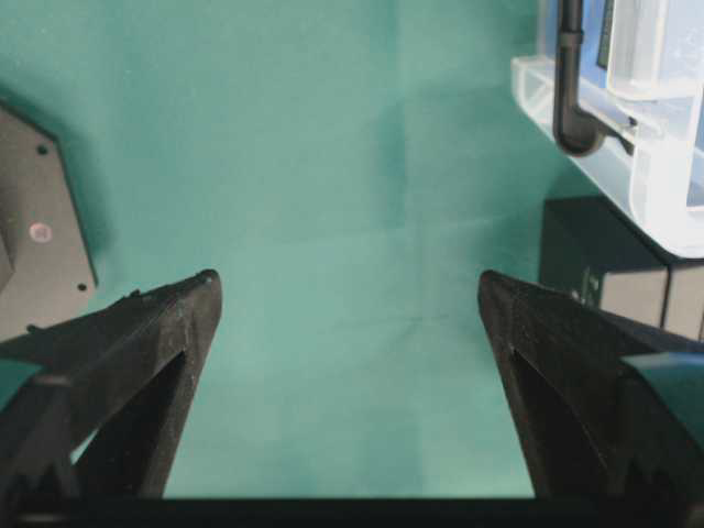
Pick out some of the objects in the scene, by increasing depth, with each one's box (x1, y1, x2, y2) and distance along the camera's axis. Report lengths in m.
- clear plastic container: [512, 0, 704, 257], 0.212 m
- black plastic tool: [553, 0, 620, 156], 0.278 m
- black box: [539, 197, 704, 340], 0.352 m

